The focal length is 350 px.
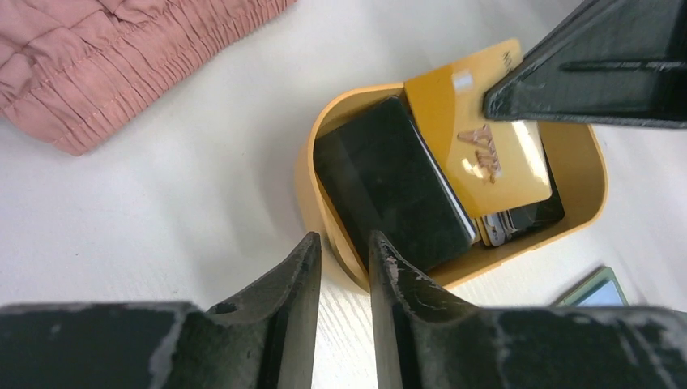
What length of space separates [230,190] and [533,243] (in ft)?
0.531

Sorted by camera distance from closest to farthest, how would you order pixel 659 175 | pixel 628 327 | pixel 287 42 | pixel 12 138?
pixel 628 327, pixel 12 138, pixel 287 42, pixel 659 175

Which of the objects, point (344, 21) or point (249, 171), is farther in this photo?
point (344, 21)

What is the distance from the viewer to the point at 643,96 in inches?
5.87

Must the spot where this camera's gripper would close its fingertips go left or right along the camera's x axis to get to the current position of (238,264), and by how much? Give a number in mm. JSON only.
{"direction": "left", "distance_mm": 52}

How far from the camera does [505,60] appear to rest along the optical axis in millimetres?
162

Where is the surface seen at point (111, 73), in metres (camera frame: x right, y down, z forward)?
(-0.100, -0.051, 0.146)

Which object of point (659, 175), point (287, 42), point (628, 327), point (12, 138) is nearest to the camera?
point (628, 327)

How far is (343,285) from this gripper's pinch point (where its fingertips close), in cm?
4.8

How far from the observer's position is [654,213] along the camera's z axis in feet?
0.972

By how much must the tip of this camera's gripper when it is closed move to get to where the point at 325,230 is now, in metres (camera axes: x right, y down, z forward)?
(-0.008, -0.004, -0.005)

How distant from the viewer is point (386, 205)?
182mm

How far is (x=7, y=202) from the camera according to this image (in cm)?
14.3

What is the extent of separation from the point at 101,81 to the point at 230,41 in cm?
6.8

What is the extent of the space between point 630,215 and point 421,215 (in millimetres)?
220

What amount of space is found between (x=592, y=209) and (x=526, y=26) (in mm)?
166

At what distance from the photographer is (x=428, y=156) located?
182 mm

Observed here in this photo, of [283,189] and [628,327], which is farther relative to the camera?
[283,189]

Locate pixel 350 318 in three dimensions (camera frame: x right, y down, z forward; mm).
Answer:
(1, 65, 184)

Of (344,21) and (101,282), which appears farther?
(344,21)

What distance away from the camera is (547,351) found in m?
0.030

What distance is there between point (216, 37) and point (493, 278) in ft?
0.701

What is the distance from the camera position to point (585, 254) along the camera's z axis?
0.841ft

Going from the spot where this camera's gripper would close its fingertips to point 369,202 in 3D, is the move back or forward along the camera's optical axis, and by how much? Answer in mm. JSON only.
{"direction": "forward", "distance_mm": 33}

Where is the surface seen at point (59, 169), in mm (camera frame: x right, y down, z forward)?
(-127, -11, 151)

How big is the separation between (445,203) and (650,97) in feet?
0.321

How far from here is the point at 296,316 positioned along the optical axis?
8.7 cm
